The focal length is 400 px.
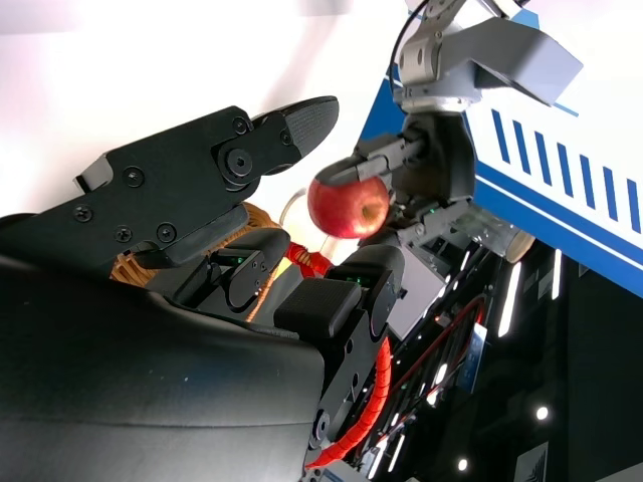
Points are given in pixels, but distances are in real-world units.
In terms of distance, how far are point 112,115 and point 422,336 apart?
19.838ft

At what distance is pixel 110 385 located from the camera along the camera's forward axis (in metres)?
0.060

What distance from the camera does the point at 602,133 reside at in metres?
1.013

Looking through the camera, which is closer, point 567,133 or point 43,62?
point 43,62

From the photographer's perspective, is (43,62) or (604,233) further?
(604,233)

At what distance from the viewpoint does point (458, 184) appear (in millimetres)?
355

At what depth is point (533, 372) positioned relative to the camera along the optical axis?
384.1 cm

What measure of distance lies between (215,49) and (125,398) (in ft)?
0.880

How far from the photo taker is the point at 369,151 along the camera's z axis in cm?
33.4

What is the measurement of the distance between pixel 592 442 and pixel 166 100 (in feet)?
11.876

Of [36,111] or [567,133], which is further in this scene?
[567,133]

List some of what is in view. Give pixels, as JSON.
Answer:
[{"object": "apple", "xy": [349, 206]}]

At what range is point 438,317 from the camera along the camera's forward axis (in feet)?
19.312

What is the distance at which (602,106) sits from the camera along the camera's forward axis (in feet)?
3.210

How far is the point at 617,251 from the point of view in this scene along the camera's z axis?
1136mm

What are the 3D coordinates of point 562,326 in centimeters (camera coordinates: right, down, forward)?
(233.2, 81.5, 385.1)

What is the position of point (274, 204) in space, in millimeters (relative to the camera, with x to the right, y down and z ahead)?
(-66, -53, 533)

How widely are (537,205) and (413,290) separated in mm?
740
